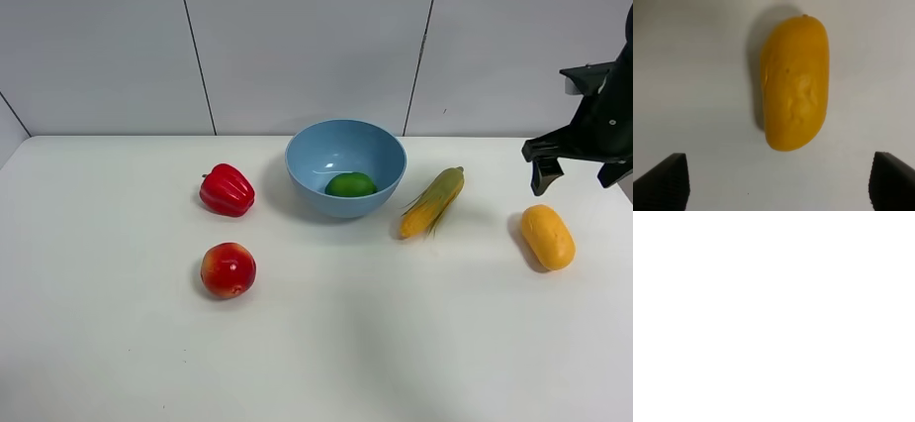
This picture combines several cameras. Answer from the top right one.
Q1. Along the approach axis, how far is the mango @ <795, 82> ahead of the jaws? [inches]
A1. 4.2 inches

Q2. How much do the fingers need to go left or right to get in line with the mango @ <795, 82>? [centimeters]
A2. Right: 1.4 centimeters

